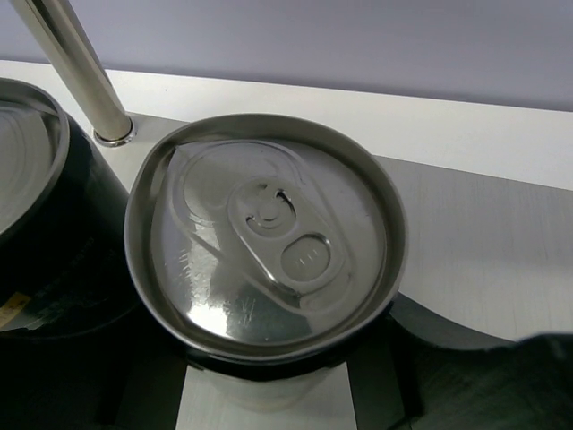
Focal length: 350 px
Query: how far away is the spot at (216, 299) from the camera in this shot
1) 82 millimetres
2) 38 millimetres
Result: 1
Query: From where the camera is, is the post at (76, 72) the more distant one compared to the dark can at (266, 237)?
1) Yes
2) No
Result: 1
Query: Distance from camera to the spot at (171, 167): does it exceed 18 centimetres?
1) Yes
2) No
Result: 2
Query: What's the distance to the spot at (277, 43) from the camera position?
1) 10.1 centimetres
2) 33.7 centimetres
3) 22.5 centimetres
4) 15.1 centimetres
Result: 2
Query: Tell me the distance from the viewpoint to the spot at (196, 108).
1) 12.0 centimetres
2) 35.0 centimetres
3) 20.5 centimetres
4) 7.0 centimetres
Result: 2
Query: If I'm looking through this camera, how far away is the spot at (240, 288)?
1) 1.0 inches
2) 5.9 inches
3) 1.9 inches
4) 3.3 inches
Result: 4
